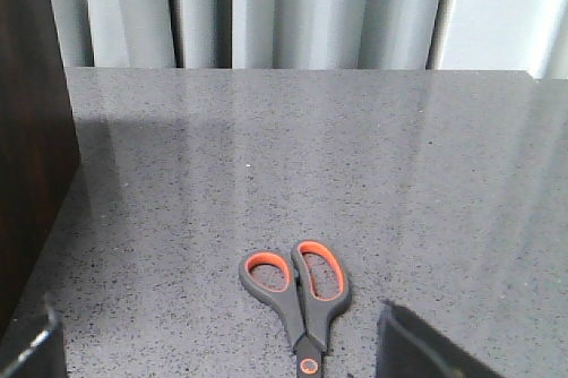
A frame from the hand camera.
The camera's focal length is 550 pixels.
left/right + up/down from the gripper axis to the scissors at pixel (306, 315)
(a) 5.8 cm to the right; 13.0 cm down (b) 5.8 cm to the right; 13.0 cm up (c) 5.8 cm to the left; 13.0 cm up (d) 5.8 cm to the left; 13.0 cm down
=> (a)
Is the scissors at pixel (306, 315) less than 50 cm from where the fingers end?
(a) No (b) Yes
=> (b)
